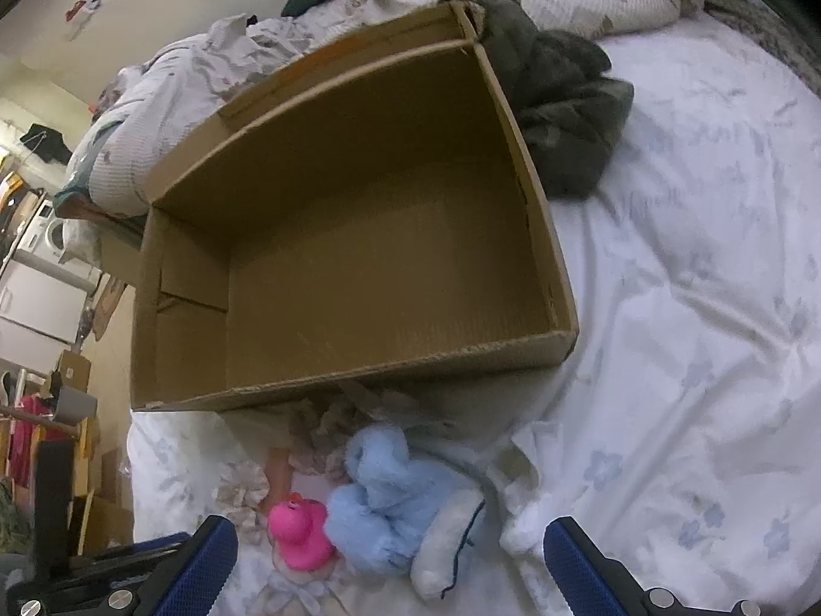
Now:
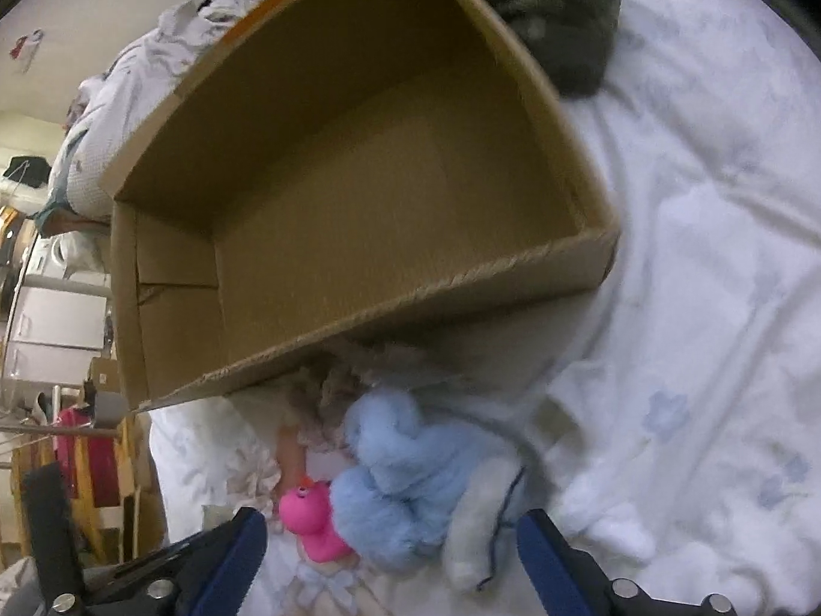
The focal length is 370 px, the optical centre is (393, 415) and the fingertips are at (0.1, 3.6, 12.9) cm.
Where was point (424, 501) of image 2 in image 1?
[402, 519]
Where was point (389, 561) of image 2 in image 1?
[371, 565]
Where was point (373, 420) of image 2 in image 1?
[375, 446]
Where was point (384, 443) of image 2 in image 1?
[383, 464]
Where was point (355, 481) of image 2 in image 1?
[348, 496]
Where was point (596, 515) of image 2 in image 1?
[540, 537]
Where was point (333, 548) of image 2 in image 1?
[312, 557]
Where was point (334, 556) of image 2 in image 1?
[312, 565]
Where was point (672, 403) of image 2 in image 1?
[609, 459]
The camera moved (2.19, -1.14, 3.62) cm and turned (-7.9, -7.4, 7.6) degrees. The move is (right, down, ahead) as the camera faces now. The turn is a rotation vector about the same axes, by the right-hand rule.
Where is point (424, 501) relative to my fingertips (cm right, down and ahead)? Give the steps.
In image 1: (402, 519)
Lens distortion: small
Corrected for the turn = (402, 519) rotated by (7.9, 7.4, -7.6) degrees = (459, 462)
Parallax in y = 462 - 501 = -39 px
Pixels from centre = 462 - 415 = 47 px
Depth = (focal length * move down - pixels from centre * move ahead) / parallax = (370 * (-1.14) - 47 * 3.62) / (-39) = (-421.8 - 170.14) / (-39) = -591.94 / (-39) = 15.2 cm
Right of the camera = (x - centre x) * depth / focal length = (424 - 393) * 15.2 / 370 = 1.3 cm
Down from the camera = (y - centre y) * depth / focal length = (501 - 415) * 15.2 / 370 = 3.5 cm
From the fingertips = (right, down, depth) - fingertips = (1.3, 3.5, 15.2) - (0.1, 3.6, 12.9) = (1.2, -0.1, 2.3) cm
Would closing now pinch that exact spot? no
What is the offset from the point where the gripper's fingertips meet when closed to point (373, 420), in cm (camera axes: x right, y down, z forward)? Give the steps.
In image 1: (375, 446)
Lens distortion: small
Corrected for the turn = (375, 446) rotated by (7.9, 7.4, -7.6) degrees = (424, 394)
Parallax in x = 424 - 373 = 51 px
Pixels from centre = 424 - 393 = 31 px
Depth = (focal length * move right - pixels from centre * move ahead) / parallax = (370 * 2.19 - 31 * 3.62) / 51 = (810.3 - 112.22) / 51 = 698.08 / 51 = 13.7 cm
Right of the camera = (x - centre x) * depth / focal length = (373 - 393) * 13.7 / 370 = -0.7 cm
Down from the camera = (y - centre y) * depth / focal length = (420 - 415) * 13.7 / 370 = 0.2 cm
From the fingertips = (right, down, depth) - fingertips = (-0.7, 0.2, 13.7) - (0.1, 3.6, 12.9) = (-0.8, -3.4, 0.8) cm
Would closing now pinch that exact spot? no
